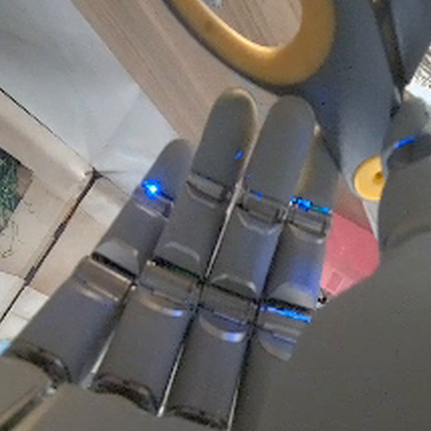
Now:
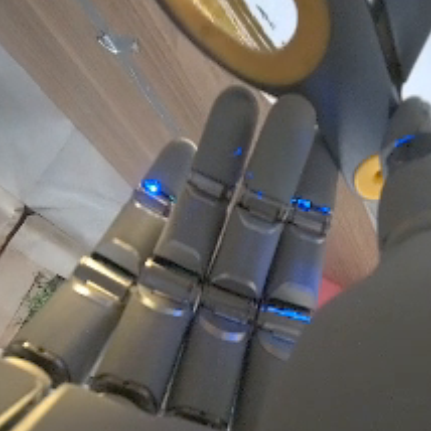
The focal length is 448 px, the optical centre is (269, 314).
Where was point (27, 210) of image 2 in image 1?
[95, 173]
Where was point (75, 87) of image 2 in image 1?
[148, 48]
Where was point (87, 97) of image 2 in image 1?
[159, 59]
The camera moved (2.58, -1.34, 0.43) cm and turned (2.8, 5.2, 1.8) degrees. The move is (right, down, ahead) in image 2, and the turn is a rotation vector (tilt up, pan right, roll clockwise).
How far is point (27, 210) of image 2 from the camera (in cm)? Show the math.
Match in image 1: (95, 173)
Lens distortion: small, but non-square pixels can throw off triangulation
Estimated depth: about 64.5 cm
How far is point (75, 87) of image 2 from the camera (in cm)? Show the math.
Match in image 1: (148, 48)
Lens distortion: small, but non-square pixels can throw off triangulation
Estimated depth: about 50.5 cm
